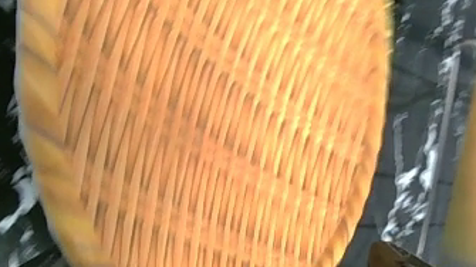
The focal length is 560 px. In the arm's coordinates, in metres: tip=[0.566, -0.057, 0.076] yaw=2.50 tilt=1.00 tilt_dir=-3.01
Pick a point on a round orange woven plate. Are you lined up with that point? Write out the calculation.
Round orange woven plate: pixel (203, 30)
Spot straight below the gripper: (158, 225)
Error right in the picture ≈ 0.026 m
Error up in the picture ≈ 0.058 m
Picture right, in the arm's axes = (cos(yaw), sin(yaw)) = (cos(2.50), sin(2.50)) = (-0.801, 0.598)
Picture up, in the arm's axes = (-sin(yaw), cos(yaw)) = (-0.598, -0.801)
Move = error right × picture right + error up × picture up = 0.026 × (-0.801, 0.598) + 0.058 × (-0.598, -0.801) = (-0.056, -0.031) m
New position = tip + move = (0.566, -0.057) + (-0.056, -0.031) = (0.510, -0.088) m
Distance to move = √((-0.056)² + (-0.031)²) = 0.064 m
Lined up (within 0.02 m)? 0.064 ≥ 0.02, so no
